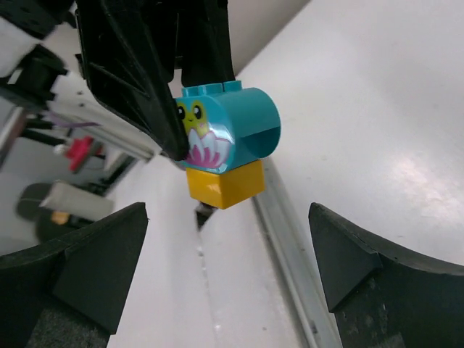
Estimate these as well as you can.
Report the distance the yellow block @ (225,190) lies ahead of the fingertips along the gripper's heading. Use cm. 0.6 cm
What lateral offset separates the yellow block @ (225,190) from the gripper's fingertips (cm)? left by 0.1 cm
